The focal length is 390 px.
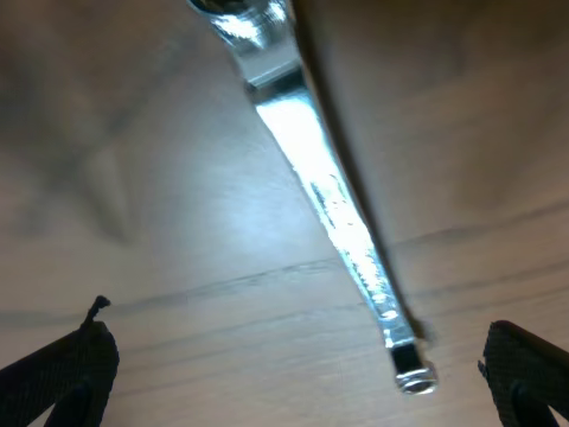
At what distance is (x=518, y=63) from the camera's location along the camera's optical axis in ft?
0.263

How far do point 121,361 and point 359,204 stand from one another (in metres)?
0.108

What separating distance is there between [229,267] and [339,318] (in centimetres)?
4.6

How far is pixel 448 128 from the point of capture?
90mm

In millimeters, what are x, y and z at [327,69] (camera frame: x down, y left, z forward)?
(-30, -9, 79)

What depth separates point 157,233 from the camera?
0.105 metres

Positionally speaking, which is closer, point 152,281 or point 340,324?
point 152,281

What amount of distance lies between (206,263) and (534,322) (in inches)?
5.00

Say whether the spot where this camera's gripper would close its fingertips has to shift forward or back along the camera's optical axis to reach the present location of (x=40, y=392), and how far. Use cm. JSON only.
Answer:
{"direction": "back", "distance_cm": 2.5}

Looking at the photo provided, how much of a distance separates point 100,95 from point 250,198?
41 millimetres

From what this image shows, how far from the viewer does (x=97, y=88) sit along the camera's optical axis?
79 mm

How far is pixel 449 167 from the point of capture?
9.7cm

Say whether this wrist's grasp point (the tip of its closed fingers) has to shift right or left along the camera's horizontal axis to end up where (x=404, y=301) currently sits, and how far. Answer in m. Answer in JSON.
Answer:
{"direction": "right", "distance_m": 0.039}

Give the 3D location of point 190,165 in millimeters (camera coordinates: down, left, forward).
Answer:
(-11, 22, 92)

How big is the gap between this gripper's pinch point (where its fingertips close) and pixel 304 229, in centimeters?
3.3

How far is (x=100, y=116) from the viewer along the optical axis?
83 mm

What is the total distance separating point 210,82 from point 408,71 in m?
0.042

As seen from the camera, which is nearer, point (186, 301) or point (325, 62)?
point (325, 62)

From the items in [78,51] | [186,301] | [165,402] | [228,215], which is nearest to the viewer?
[78,51]

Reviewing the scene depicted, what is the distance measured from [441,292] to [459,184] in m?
0.046

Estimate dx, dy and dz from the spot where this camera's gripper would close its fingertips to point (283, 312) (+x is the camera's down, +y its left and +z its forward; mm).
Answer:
(-1, 3, 37)

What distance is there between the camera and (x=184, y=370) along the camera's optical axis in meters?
0.151

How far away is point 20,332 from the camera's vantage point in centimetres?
13.0

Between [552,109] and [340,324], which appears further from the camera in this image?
[340,324]

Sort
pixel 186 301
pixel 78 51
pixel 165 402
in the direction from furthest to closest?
1. pixel 165 402
2. pixel 186 301
3. pixel 78 51

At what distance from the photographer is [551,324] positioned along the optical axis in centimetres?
14.8

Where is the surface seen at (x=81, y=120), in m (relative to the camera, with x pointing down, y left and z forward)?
(-0.020, 0.044, 0.084)
